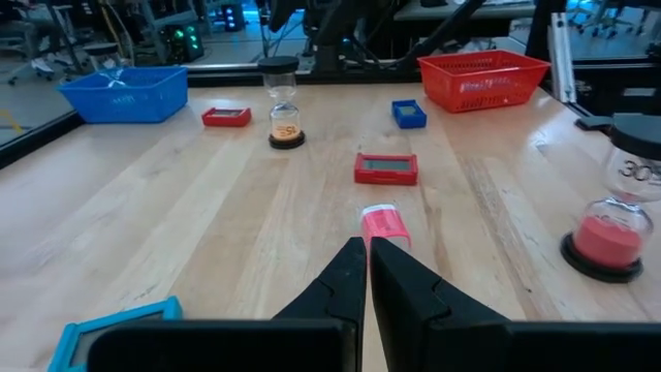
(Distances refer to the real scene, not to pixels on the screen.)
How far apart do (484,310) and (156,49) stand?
14.556 ft

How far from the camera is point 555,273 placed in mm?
228

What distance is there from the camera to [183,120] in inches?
19.89

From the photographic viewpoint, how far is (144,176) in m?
0.37

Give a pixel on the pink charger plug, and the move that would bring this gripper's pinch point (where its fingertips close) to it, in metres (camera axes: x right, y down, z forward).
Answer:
[384,224], offset (0.026, 0.006, 0.127)

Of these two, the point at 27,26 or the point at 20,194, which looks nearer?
the point at 20,194

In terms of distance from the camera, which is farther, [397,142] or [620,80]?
[620,80]

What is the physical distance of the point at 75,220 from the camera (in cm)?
30.7

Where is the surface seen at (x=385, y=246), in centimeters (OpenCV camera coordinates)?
(1.5, 1.6, 9.6)

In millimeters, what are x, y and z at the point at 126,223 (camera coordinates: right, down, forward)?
(-186, 31, 299)

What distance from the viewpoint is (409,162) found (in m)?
0.34

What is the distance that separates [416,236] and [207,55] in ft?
14.08

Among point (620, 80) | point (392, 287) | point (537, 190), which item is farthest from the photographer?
point (620, 80)

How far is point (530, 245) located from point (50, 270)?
368 millimetres

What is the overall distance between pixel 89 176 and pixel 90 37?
4.35 meters

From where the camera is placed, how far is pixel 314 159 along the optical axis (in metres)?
0.38

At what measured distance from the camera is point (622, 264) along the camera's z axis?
0.22 meters

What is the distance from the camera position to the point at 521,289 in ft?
0.72
